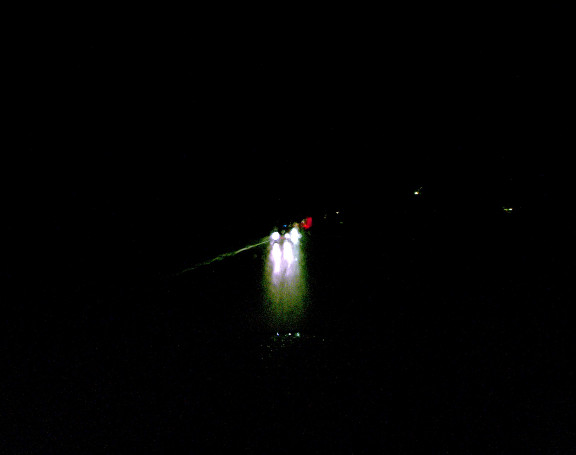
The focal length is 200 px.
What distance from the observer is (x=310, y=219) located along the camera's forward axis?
262 ft

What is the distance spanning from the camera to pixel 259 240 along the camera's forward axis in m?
26.7

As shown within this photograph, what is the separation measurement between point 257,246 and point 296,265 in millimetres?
12024

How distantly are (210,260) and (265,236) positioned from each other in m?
23.3

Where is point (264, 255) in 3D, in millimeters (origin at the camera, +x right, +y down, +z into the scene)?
(-1614, 1668, 13167)

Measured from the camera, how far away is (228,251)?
16.6m

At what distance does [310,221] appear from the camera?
79873mm

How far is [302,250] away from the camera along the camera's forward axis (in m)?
14.9

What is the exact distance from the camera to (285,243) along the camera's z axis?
2281 cm

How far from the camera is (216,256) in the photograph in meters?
13.5

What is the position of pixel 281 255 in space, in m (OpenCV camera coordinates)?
(-0.52, 1.63, 12.69)

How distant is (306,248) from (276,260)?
5940 mm

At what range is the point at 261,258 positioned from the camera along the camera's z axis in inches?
466

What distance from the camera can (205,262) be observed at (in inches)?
424

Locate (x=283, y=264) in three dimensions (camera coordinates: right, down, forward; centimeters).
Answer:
(-29, 164, 942)
